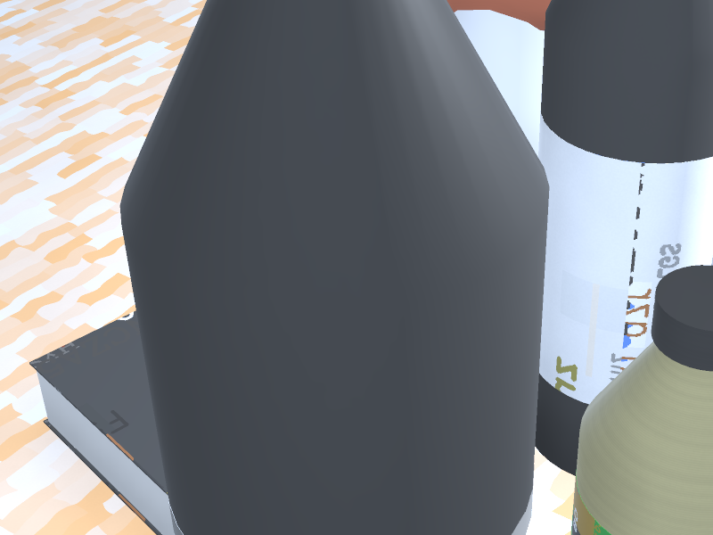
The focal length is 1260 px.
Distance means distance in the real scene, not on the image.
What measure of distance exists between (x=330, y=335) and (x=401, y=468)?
0.120 ft

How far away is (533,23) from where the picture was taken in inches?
23.51

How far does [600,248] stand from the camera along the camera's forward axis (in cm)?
45.0

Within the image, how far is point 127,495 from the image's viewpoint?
0.51 metres

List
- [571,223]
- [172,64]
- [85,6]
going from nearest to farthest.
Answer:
[571,223]
[172,64]
[85,6]

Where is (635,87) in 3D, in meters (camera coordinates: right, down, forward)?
(0.091, -0.059, 0.411)

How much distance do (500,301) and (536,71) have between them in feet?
1.29

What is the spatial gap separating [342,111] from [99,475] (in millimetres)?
342

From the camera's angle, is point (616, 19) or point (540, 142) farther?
point (540, 142)

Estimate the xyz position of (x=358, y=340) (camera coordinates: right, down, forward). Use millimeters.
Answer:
(0, 13, 228)

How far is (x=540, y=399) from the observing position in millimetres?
513

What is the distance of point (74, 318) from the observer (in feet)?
2.03

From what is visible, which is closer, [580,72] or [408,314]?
[408,314]

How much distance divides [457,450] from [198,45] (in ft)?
0.31

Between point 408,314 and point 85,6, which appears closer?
point 408,314

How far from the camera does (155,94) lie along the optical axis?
816mm

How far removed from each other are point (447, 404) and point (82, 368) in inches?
12.51

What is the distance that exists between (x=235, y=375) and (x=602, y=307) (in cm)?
25.3

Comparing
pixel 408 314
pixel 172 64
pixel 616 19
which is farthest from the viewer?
pixel 172 64

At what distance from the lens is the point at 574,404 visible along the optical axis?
0.50m

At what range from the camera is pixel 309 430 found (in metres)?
0.24

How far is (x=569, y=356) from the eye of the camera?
1.590 feet

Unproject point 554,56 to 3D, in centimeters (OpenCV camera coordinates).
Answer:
(6.8, -7.2, 43.1)
